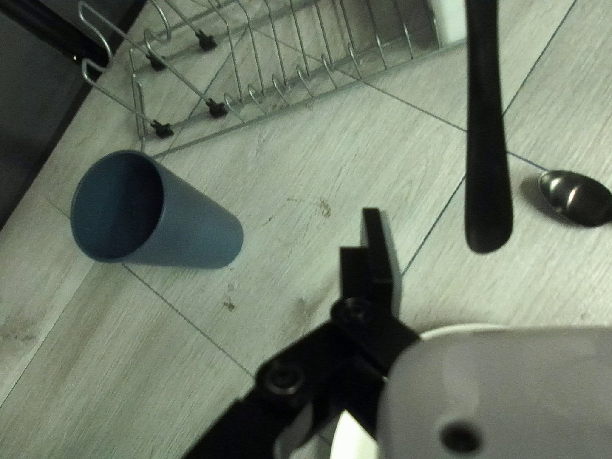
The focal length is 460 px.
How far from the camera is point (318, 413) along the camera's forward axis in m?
0.10

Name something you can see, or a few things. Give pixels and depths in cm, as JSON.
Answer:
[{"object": "black metal utensil", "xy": [487, 170], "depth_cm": 16.6}]

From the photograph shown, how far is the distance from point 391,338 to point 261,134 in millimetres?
431

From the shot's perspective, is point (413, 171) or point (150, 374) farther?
point (150, 374)

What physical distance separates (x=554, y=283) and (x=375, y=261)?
12.64 inches

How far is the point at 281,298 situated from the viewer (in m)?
0.46

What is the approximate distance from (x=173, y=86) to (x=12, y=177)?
25.4 centimetres

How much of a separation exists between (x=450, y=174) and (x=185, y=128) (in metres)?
0.31

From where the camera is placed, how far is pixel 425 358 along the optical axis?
2.99 inches

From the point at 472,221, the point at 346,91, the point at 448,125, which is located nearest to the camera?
the point at 472,221

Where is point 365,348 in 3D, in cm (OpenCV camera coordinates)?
(1.2, 2.5, 9.5)

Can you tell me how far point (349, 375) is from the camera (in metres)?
0.10

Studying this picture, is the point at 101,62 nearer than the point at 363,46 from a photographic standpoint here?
No

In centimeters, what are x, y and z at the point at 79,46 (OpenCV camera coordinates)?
(-28.6, -23.2, 59.6)

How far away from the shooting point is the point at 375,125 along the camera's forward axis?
45.8cm

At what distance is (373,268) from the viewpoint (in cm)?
11.5

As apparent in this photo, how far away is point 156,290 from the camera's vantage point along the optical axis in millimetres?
509

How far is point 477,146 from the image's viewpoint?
162mm
